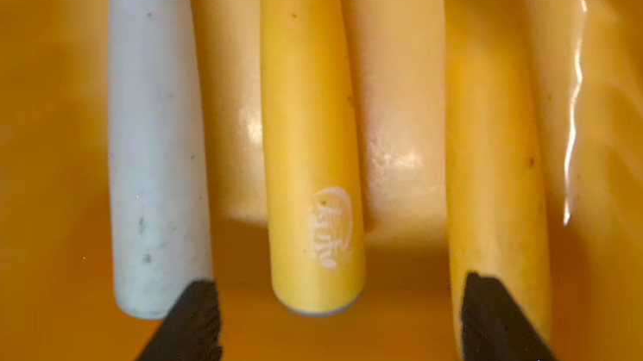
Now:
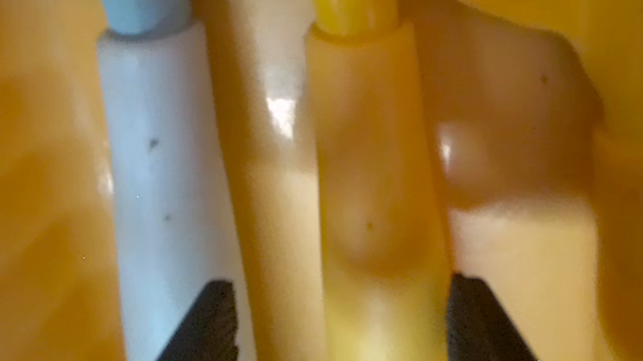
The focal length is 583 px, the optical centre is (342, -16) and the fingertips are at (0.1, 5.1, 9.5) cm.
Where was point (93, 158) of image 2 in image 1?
[91, 1]
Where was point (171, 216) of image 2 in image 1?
[151, 14]
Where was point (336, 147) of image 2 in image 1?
out of view
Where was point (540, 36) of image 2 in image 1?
out of view
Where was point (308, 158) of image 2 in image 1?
out of view
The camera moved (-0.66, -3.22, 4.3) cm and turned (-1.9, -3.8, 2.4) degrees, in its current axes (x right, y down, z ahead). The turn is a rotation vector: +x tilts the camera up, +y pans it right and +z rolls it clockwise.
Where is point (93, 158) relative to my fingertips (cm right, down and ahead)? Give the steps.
Same point in image 1: (91, 1)
Lens distortion: small
Corrected for the turn = (91, 1) rotated by (1.9, 3.8, -2.4) degrees = (136, -9)
Parallax in y = -9 - 158 = -167 px
Pixels from centre = -9 - (-16) = 7 px
Depth = (focal length × move down - pixels from centre × move ahead) / parallax = (583 × (-3.22) - 7 × 4.3) / (-167) = (-1877.26 - 30.1) / (-167) = -1907.36 / (-167) = 11.4 cm
Right of the camera ≈ -4.9 cm
Down from the camera ≈ 3.2 cm
From the fingertips = (right, down, depth) - fingertips = (-4.9, 3.2, 11.4) - (0.1, 5.1, 9.5) = (-5.0, -1.9, 1.9) cm
Between the fingers? no
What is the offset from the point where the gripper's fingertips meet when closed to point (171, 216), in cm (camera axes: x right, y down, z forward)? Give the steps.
Same point in image 1: (151, 14)
Lens distortion: small
Corrected for the turn = (151, 14) rotated by (1.9, 3.8, -2.4) degrees = (194, 1)
Parallax in y = 1 - 216 = -215 px
Pixels from centre = 1 - (-16) = 17 px
Depth = (focal length × move down - pixels from centre × move ahead) / parallax = (583 × (-3.22) - 17 × 4.3) / (-215) = (-1877.26 - 73.1) / (-215) = -1950.36 / (-215) = 9.1 cm
Right of the camera ≈ -2.7 cm
Down from the camera ≈ 3.4 cm
From the fingertips = (right, down, depth) - fingertips = (-2.7, 3.4, 9.1) - (0.1, 5.1, 9.5) = (-2.8, -1.7, -0.4) cm
Between the fingers? maybe
